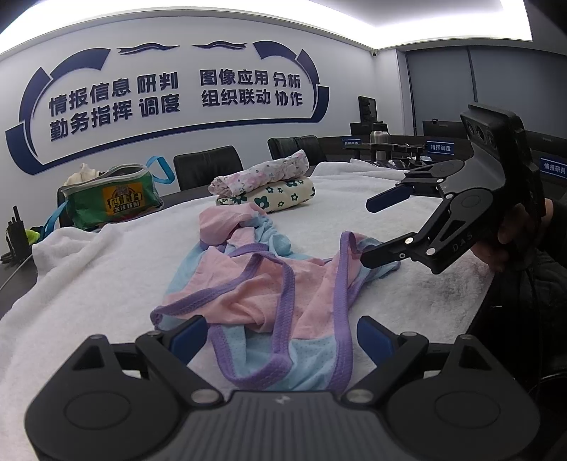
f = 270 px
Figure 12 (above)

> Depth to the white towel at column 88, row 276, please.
0.31 m.
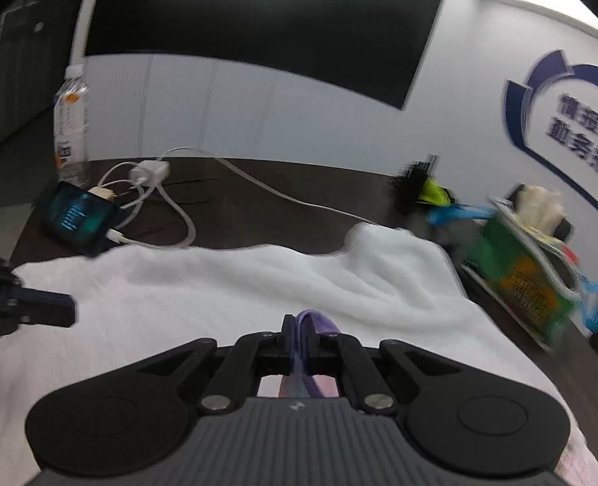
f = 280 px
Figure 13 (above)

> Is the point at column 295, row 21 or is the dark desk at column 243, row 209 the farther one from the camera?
The point at column 295, row 21.
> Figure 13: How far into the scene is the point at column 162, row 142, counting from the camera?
1.51 m.
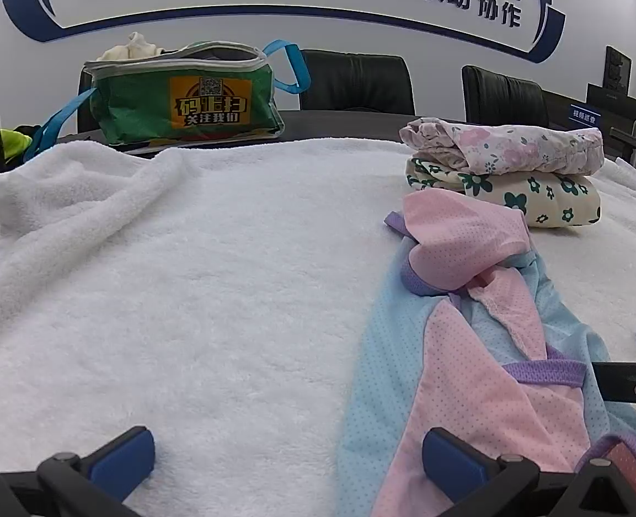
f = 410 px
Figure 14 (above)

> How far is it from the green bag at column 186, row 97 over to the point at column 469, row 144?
0.41 m.
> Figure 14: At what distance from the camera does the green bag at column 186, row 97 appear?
0.55 m.
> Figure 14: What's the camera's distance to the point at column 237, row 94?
0.57 m.
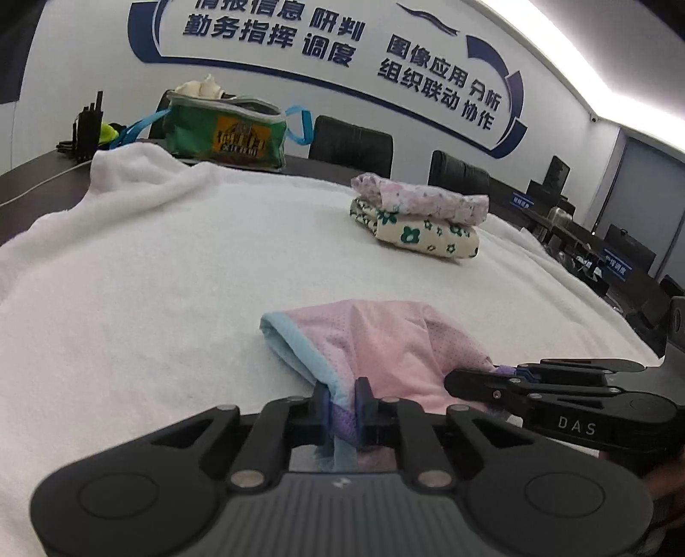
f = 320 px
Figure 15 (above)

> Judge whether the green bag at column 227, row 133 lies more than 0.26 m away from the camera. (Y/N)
Y.
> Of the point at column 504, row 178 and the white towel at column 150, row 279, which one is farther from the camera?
The point at column 504, row 178.
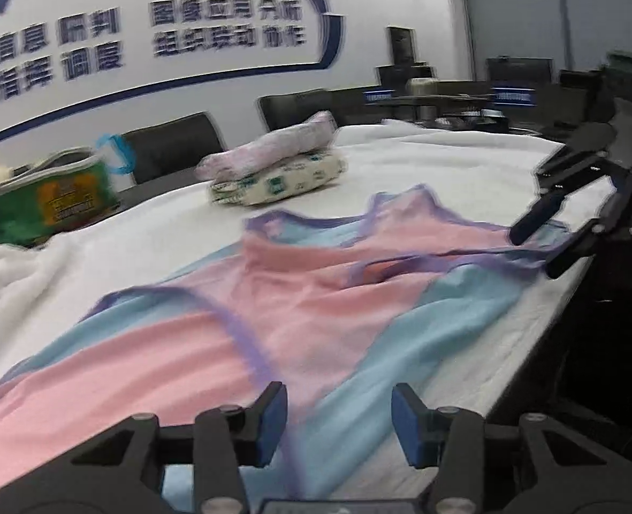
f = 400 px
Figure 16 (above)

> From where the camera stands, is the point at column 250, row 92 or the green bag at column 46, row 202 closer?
The green bag at column 46, row 202.
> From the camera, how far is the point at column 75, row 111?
2.11 m.
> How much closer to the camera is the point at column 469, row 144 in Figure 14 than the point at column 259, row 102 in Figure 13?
1.32 m.
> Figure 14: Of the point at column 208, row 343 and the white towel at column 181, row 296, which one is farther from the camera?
The white towel at column 181, row 296.
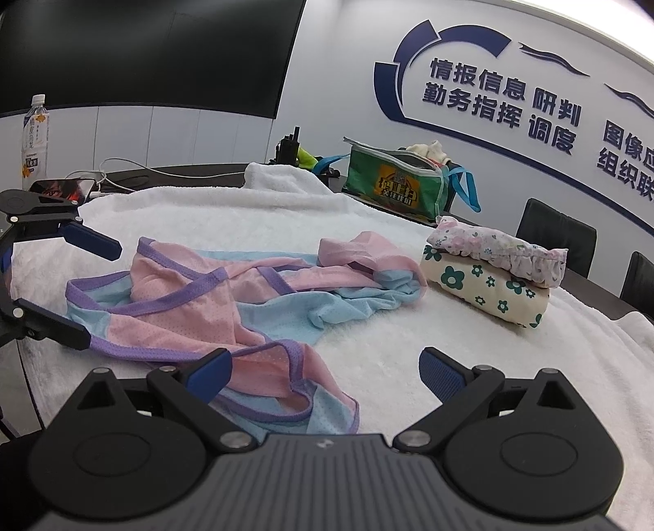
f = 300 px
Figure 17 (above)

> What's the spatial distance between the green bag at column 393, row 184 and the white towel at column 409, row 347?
0.56 m.
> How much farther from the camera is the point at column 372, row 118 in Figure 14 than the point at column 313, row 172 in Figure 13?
0.24 m.
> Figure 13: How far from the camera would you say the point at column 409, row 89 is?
2.02 m.
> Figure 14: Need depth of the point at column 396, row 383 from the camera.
0.16 m.
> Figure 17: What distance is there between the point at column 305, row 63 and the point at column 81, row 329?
3.09 m.
